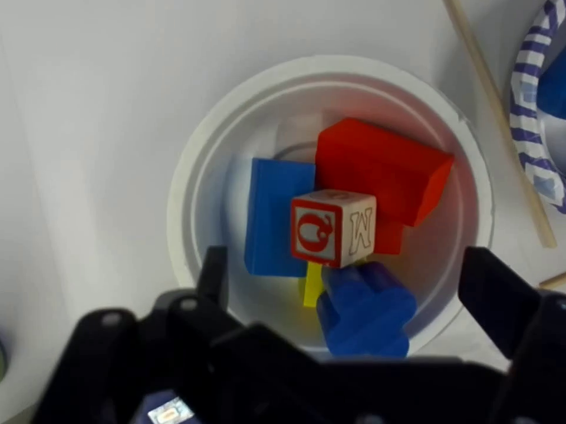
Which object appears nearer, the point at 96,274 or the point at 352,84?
the point at 352,84

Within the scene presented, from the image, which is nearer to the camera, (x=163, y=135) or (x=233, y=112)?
(x=233, y=112)

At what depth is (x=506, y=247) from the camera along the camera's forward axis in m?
0.287

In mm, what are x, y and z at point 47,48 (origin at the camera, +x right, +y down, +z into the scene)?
(-134, -93, 240)

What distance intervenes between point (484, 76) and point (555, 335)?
0.689ft

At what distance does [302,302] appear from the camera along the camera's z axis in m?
0.248

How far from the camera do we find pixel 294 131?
253 millimetres

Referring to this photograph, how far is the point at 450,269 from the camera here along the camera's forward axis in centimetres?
23.0

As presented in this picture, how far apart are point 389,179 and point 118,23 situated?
174 millimetres

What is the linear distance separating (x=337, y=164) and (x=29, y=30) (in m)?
0.189

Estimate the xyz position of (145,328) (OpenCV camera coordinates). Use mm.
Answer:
(-36, 30, 111)

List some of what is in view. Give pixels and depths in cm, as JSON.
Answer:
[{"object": "white bowl", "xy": [181, 206], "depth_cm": 20.8}, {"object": "clover-shaped blue block", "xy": [368, 311], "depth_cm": 19.3}, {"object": "tabletop", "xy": [105, 146], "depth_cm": 25.2}, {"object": "blue slab", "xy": [265, 218], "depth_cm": 23.2}, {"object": "patterned bowl", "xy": [523, 127], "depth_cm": 23.7}, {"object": "letter cube", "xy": [332, 229], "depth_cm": 20.5}]

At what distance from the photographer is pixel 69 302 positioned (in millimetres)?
264

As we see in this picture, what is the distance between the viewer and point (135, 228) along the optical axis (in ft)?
0.856

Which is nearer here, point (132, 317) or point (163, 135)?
point (132, 317)

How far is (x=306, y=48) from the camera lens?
25.5 cm

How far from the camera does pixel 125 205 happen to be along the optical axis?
0.847ft

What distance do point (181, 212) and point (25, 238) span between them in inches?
4.63
